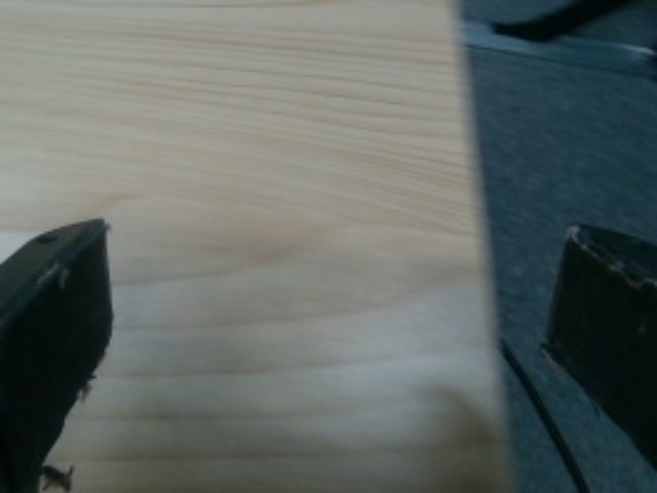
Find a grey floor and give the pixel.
(598, 138)

